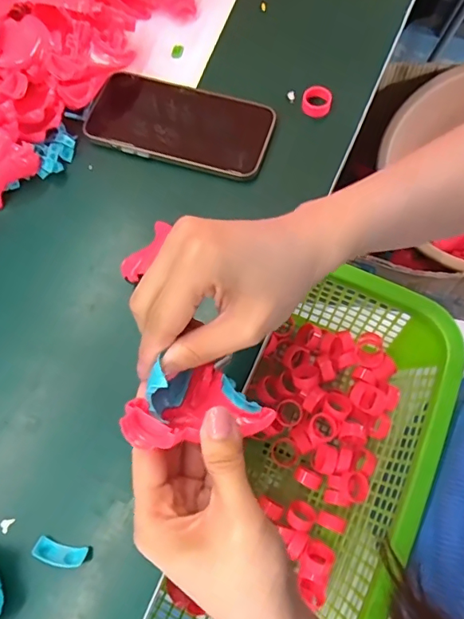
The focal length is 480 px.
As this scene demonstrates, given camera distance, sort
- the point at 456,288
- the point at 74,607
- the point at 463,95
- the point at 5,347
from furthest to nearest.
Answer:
the point at 463,95
the point at 456,288
the point at 5,347
the point at 74,607

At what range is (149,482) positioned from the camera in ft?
0.797

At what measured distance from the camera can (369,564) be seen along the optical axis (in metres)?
0.377

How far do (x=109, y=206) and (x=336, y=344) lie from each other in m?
0.250

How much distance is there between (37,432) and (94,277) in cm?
12.5

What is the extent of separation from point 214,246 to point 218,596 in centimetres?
16.5

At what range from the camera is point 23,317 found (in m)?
0.378

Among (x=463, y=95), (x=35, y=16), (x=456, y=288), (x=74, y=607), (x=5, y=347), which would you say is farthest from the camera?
(x=463, y=95)

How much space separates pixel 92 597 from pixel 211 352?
0.613 feet

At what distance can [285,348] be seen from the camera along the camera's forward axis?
48.9 cm

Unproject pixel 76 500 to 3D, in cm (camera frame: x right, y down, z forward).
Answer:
(-10.4, 12.9, 32.5)

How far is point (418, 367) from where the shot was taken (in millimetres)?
430

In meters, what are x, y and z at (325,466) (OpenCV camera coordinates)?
(0.085, 0.143, 0.440)

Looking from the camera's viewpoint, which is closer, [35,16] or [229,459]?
[229,459]

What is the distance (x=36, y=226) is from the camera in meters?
0.407

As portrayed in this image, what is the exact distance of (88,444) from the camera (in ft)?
1.105

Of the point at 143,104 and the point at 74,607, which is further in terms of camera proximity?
the point at 143,104

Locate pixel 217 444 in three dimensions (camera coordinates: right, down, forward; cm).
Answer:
(-0.7, 6.6, 23.6)

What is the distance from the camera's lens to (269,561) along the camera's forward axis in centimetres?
22.0

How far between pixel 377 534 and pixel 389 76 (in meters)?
0.694

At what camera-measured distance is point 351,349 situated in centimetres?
46.6

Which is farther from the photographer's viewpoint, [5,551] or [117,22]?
[117,22]

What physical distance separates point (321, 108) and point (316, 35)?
0.164 meters
